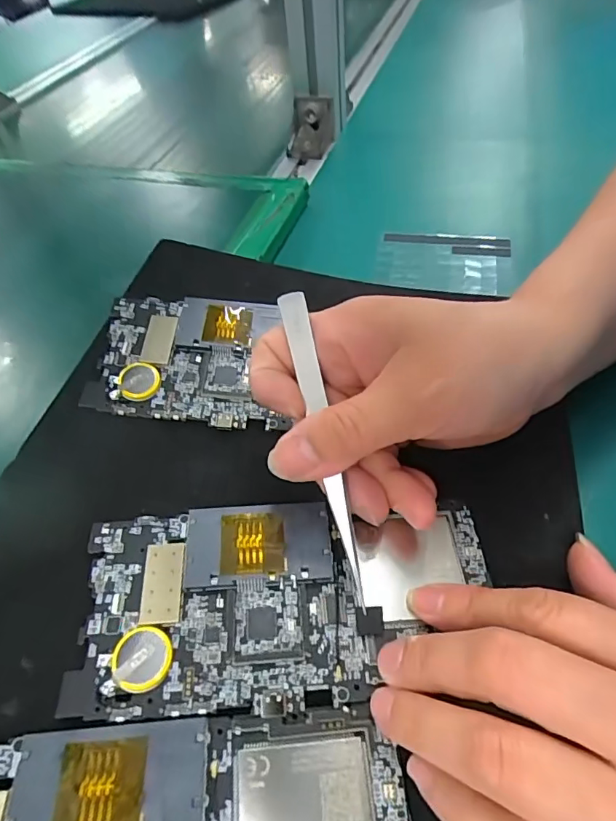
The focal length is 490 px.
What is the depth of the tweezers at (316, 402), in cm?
18.9
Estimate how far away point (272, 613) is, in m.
0.18
